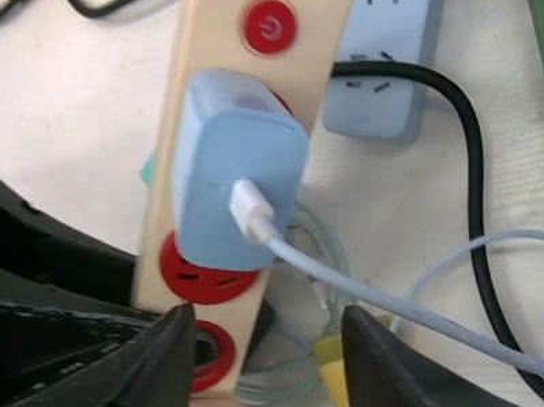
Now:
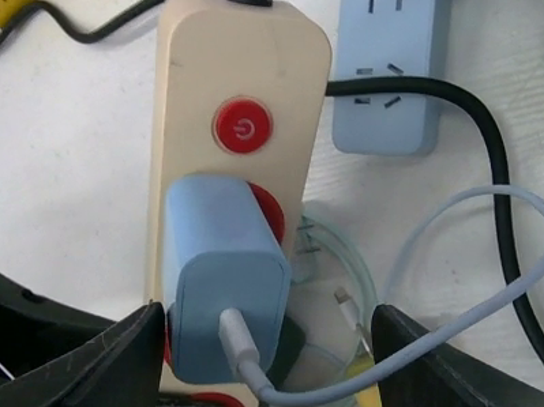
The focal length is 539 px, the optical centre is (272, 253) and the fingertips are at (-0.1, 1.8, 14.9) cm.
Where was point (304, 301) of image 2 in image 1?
[278, 282]
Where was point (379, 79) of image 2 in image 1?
[372, 63]
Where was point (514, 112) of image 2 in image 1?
[493, 109]
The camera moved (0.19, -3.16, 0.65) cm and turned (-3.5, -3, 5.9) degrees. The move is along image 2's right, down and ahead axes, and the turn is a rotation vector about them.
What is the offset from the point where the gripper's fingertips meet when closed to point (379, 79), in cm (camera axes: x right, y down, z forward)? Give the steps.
Same point in image 1: (372, 63)
Lens distortion: small
With the camera's turn undone = (372, 63) rotated by (3.5, 3, -5.9) degrees = (382, 12)
Parallax in y = 12 − 79 = -67 px
Pixels from centre = 12 − 253 = -241 px
Depth = (focal length × move down − pixels from centre × move ahead) ÷ parallax = (539 × (-3.16) − (-241) × 0.65) ÷ (-67) = (-1703.24 − (-156.65)) ÷ (-67) = -1546.59 ÷ (-67) = 23.1 cm
Right of the camera = (x − centre x) × depth ÷ focal length = (379 − 272) × 23.1 ÷ 539 = 4.6 cm
Down from the camera = (y − centre y) × depth ÷ focal length = (79 − 253) × 23.1 ÷ 539 = -7.5 cm
From the fingertips = (right, down, depth) − fingertips = (4.6, -7.5, 23.1) − (-0.1, 1.8, 14.9) = (4.7, -9.3, 8.2) cm
Between the fingers? no
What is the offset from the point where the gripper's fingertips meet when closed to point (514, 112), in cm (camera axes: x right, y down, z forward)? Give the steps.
Same point in image 1: (493, 109)
Lens distortion: small
With the camera's turn undone = (493, 109) rotated by (3.5, 3, -5.9) degrees = (513, 45)
Parallax in y = 45 − 112 = -67 px
Pixels from centre = 45 − 253 = -208 px
Depth = (focal length × move down − pixels from centre × move ahead) ÷ parallax = (539 × (-3.16) − (-208) × 0.65) ÷ (-67) = (-1703.24 − (-135.2)) ÷ (-67) = -1568.04 ÷ (-67) = 23.4 cm
Right of the camera ≈ 10.6 cm
Down from the camera ≈ -6.2 cm
From the fingertips = (right, down, depth) − fingertips = (10.6, -6.2, 23.4) − (-0.1, 1.8, 14.9) = (10.7, -8.0, 8.5) cm
Between the fingers? no
